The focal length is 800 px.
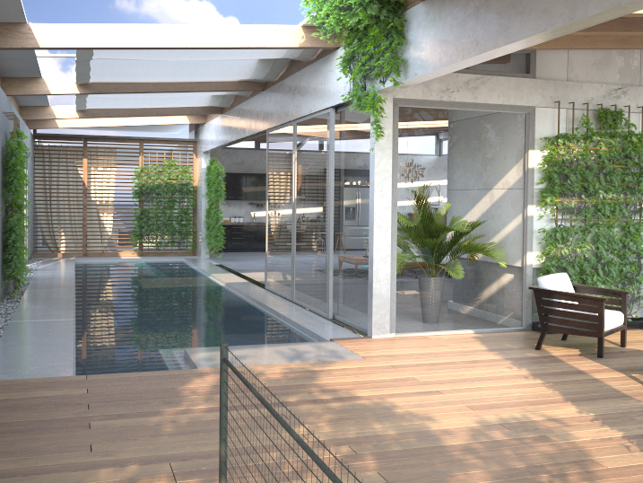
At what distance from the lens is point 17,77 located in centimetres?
1272

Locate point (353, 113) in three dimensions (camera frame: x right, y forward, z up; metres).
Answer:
(0.39, 9.62, 1.55)

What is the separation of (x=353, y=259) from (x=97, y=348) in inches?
122

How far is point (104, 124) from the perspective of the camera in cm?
1950

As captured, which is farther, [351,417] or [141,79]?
[141,79]

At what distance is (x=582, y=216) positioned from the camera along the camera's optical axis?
30.9ft

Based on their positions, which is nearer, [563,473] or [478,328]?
[563,473]

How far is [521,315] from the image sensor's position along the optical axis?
938 centimetres

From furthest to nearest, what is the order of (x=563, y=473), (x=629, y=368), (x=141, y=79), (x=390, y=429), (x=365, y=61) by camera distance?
(x=141, y=79)
(x=365, y=61)
(x=629, y=368)
(x=390, y=429)
(x=563, y=473)

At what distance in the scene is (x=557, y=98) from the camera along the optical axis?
30.6ft

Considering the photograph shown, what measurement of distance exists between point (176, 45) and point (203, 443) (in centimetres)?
563

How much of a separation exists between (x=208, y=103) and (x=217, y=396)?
37.8 feet

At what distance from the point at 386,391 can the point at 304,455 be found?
5.55 feet

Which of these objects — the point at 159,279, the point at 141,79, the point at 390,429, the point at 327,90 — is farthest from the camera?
the point at 159,279

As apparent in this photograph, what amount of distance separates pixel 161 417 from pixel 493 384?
2.73m

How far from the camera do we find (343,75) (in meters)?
9.69

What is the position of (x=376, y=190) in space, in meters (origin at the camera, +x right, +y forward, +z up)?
(0.60, 8.70, 0.56)

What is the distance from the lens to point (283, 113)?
12.5m

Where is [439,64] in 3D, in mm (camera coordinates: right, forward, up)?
(1064, 7069, 1592)

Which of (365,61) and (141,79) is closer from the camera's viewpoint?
(365,61)

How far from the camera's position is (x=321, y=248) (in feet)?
34.9

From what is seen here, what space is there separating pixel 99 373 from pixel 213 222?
12.2 metres

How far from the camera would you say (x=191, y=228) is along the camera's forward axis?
845 inches
